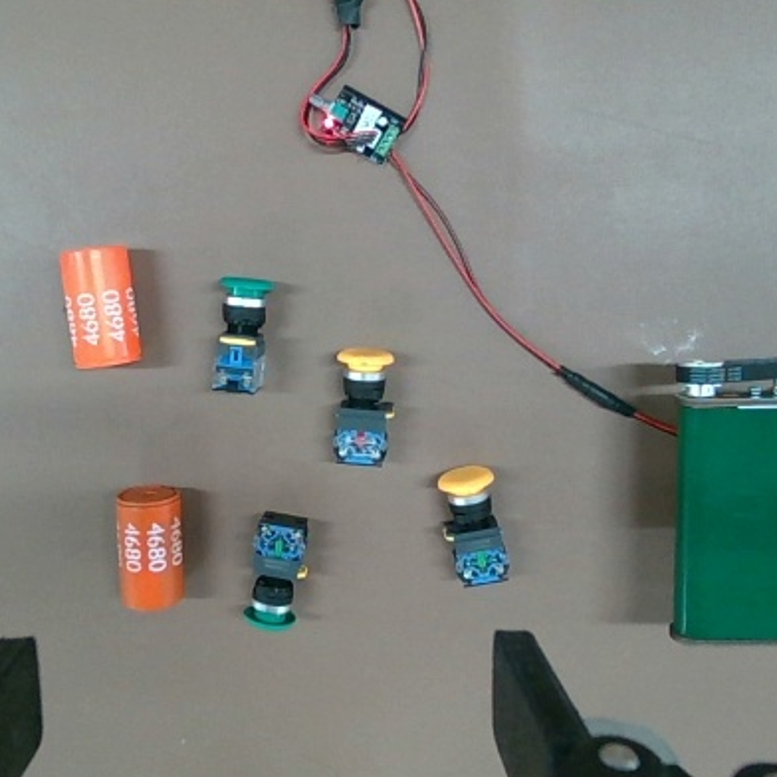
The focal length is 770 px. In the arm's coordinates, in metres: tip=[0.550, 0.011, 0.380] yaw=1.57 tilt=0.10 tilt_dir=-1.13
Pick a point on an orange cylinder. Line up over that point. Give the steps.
Orange cylinder: at (147, 510)
Where the gripper would land: (354, 382)
Offset right in the picture: about -0.144 m
Offset up in the picture: about -0.086 m
Picture right, in the arm's axes = (cos(yaw), sin(yaw)) = (cos(1.57), sin(1.57)) = (0.001, 1.000)
Picture up, in the arm's axes = (-sin(yaw), cos(yaw)) = (-1.000, 0.001)
Move = offset right * picture right + offset up * picture up = -0.144 * (0.001, 1.000) + (-0.086) * (-1.000, 0.001) = (0.086, -0.144) m
Goal = tip + move = (0.550, 0.011) + (0.086, -0.144) = (0.636, -0.133) m
Length of the move = sqrt(0.086^2 + (-0.144)^2) = 0.168 m
Lined up to begin with (within 0.02 m)? 0.168 >= 0.02, so no
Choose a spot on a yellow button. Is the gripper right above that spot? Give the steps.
Yellow button: at (468, 480)
Where the gripper would land: (354, 382)
Offset right in the picture: about 0.077 m
Offset up in the picture: about -0.069 m
Picture right, in the arm's axes = (cos(yaw), sin(yaw)) = (cos(1.57), sin(1.57)) = (0.001, 1.000)
Picture up, in the arm's axes = (-sin(yaw), cos(yaw)) = (-1.000, 0.001)
Move = offset right * picture right + offset up * picture up = 0.077 * (0.001, 1.000) + (-0.069) * (-1.000, 0.001) = (0.069, 0.077) m
Goal = tip + move = (0.550, 0.011) + (0.069, 0.077) = (0.619, 0.088) m
Length of the move = sqrt(0.069^2 + 0.077^2) = 0.103 m
Lined up (within 0.02 m)? 0.103 >= 0.02, so no
